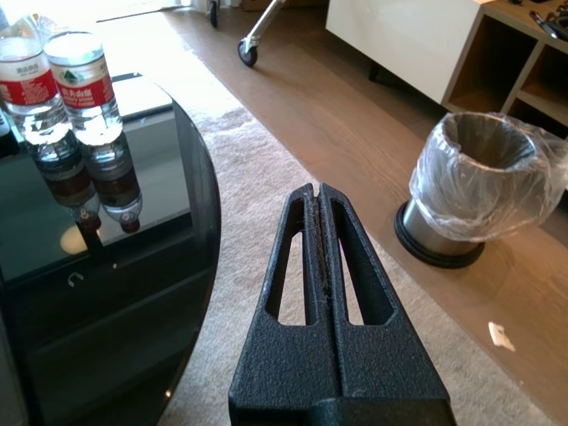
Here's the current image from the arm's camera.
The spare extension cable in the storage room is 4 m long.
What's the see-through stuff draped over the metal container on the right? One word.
Plastic

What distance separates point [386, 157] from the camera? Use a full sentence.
From where the picture was taken, point [386, 157] is about 4.2 ft away.

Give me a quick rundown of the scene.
A black gripper points out over a light rug on a wood floor. On the left is a shiny black table with water bottles on it, and on the right a lined metal trash can stands near a white and wood cabinet. A caster wheel on a metal leg is visible toward the back.

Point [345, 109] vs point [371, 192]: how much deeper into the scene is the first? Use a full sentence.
Taking point [371, 192] as the reference, point [345, 109] is farther away by 0.9 ft.

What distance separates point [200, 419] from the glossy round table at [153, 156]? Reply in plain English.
Straight-line distance, point [200, 419] to the glossy round table at [153, 156]: 1.6 ft.

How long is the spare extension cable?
The spare extension cable is 4 m long.

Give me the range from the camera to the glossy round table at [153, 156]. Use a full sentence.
The depth of the glossy round table at [153, 156] is 1.7 ft.

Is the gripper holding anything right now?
No, the jaws are closed with nothing between them.

